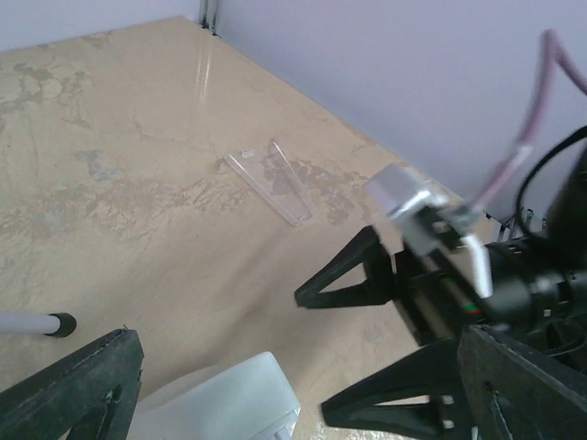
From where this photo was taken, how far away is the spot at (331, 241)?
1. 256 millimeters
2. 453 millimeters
2

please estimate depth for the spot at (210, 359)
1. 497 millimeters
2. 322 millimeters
2

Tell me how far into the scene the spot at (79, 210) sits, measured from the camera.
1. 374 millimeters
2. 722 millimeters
1

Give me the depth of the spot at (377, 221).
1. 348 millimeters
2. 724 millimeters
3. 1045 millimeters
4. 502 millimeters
4

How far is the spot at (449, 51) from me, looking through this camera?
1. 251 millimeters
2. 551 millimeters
2

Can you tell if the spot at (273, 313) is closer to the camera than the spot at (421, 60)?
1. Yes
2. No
1

